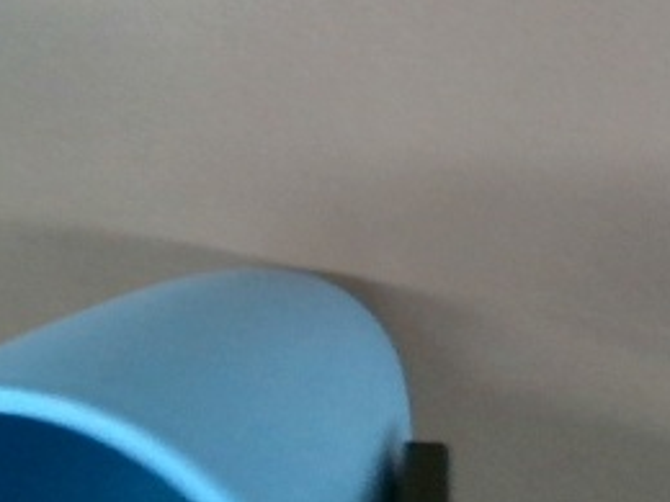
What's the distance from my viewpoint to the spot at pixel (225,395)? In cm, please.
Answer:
About 13.4 cm.
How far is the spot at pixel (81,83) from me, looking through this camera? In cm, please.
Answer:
21.4 cm from the camera.
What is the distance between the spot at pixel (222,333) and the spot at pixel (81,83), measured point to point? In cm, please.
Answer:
It comes to 8.3 cm.
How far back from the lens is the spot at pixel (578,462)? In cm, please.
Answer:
Its depth is about 22.1 cm.
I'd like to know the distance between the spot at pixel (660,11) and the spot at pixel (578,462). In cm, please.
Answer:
That's roughly 9.9 cm.
